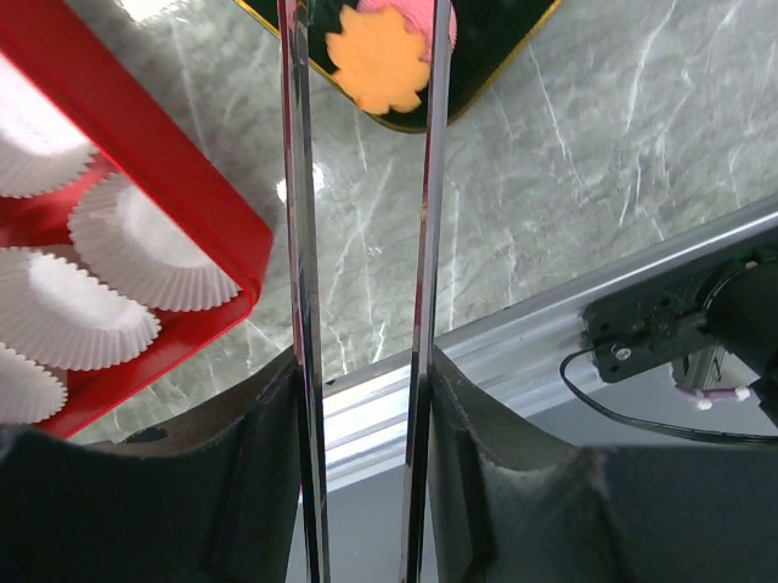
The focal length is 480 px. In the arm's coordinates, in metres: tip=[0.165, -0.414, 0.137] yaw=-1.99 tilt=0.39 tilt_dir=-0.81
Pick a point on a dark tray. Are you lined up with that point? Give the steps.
Dark tray: at (492, 27)
Spot straight below the gripper: (343, 212)
Offset right in the picture: about 0.070 m
Offset up in the picture: about 0.088 m
Picture right, in the arm's axes = (cos(yaw), sin(yaw)) = (cos(-1.99), sin(-1.99)) = (-0.407, -0.913)
Picture up, in the arm's axes = (-sin(yaw), cos(yaw)) = (0.913, -0.407)
Move = offset right * picture right + offset up * picture up = 0.070 * (-0.407, -0.913) + 0.088 * (0.913, -0.407) = (0.052, -0.100) m
New position = tip + move = (0.165, -0.414) + (0.052, -0.100) = (0.217, -0.514) m
Distance to move = sqrt(0.052^2 + (-0.100)^2) = 0.113 m
Lined up (within 0.02 m)? 0.113 >= 0.02, so no
